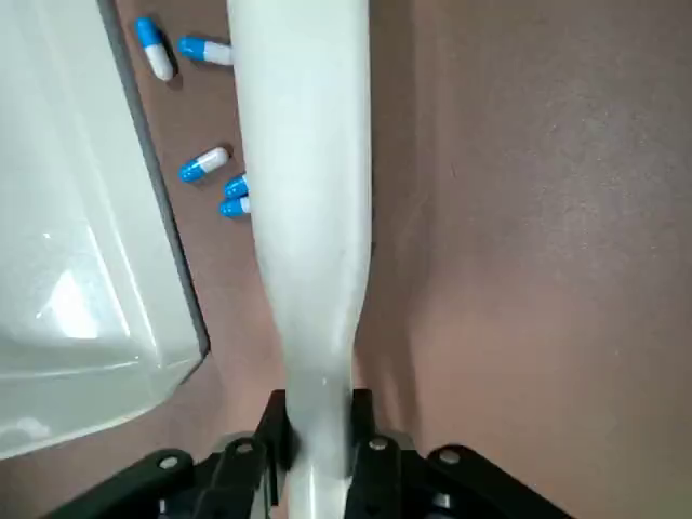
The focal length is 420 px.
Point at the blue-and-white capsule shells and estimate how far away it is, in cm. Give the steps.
Location: (204, 163)
Edges: (180, 176), (227, 153)
Span in pixels = sqrt((227 - 180)^2 + (176 - 153)^2) = 52 px
True span ≈ 2.1 cm
Depth = focal length * true span / span in pixels = 420 * 2.1 / 52 = 17.0 cm
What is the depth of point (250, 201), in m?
0.115
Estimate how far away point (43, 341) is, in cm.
17.5
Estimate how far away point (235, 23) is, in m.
0.102
